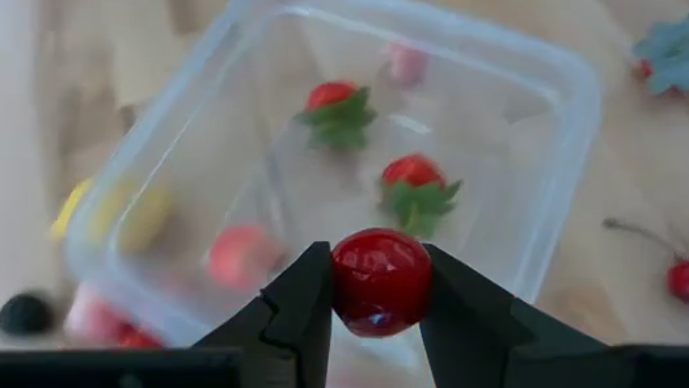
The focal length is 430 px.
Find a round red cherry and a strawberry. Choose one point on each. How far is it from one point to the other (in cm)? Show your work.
Round red cherry: pixel (380, 260), depth ≈ 8.9 cm
Strawberry: pixel (418, 195), depth ≈ 20.3 cm
Offset in the image plane ≈ 3.2 cm
Depth offset = 20.3 - 8.9 = 11.4 cm
Straight-line distance = √(offset in the image plane² + depth offset²) = √(3.2² + 11.4²) = 11.8 cm
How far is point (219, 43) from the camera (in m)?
0.287
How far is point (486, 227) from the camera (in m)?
0.216
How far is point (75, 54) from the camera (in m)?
0.298
